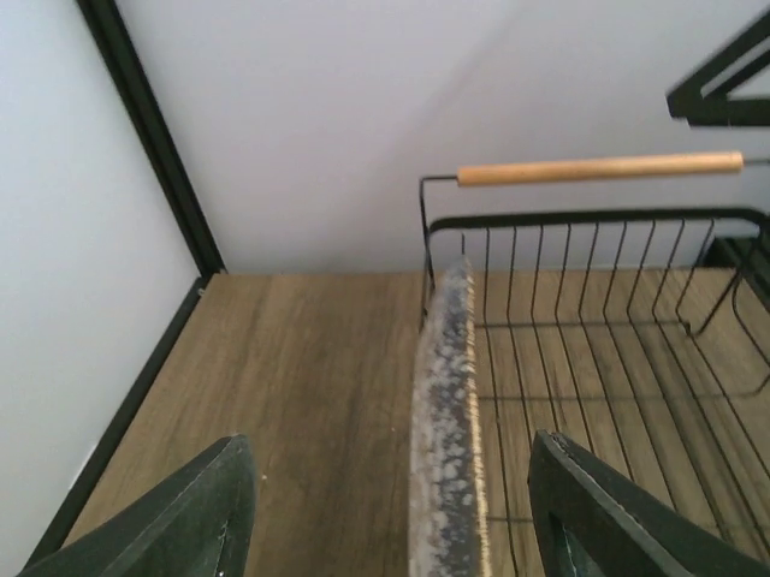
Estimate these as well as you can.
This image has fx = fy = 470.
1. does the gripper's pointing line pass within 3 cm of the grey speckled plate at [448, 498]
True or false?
False.
